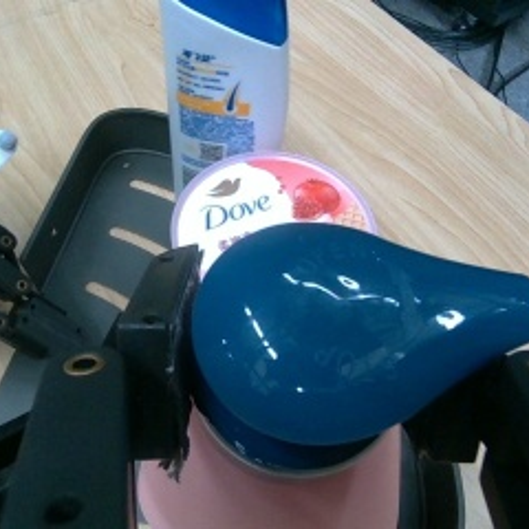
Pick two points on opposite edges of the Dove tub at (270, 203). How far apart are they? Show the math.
Actual span ≈ 9.0 cm
Edge pixels: (171, 230), (347, 183)
Span in the image = √((347 - 171)² + (230 - 183)²) = 182 px
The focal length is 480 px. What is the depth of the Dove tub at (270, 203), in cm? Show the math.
Distance from the camera = focal length · actual span / span in the image = 480 · 9.0 / 182 = 23.7 cm
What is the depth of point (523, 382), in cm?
6.8
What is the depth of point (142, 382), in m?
0.078
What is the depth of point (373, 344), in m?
0.072
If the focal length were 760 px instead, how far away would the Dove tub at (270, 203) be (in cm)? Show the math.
Distance from the camera = focal length · actual span / span in the image = 760 · 9.0 / 182 = 37.6 cm
